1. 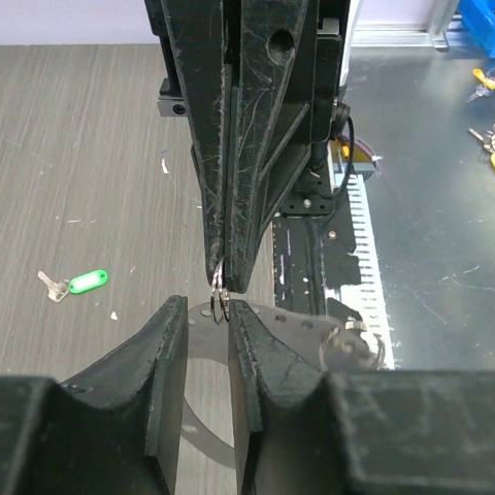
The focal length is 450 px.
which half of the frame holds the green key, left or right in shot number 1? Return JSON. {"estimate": "left"}
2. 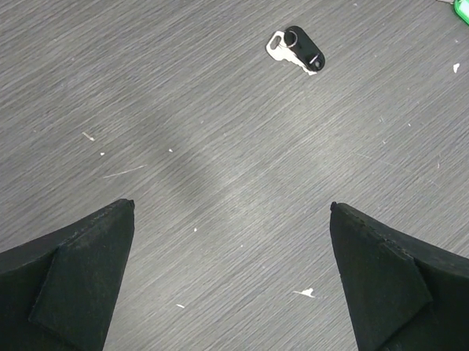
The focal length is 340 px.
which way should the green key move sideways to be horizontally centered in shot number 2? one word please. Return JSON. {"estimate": "left"}
